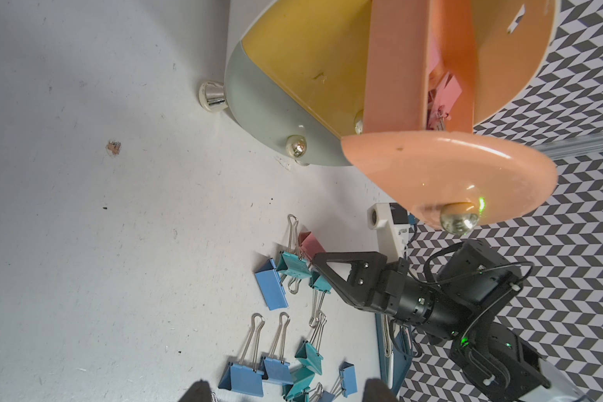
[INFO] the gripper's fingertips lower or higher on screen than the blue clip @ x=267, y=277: lower
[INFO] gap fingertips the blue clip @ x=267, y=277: 220 mm
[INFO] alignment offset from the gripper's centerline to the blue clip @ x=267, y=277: left 7 mm, down 95 mm
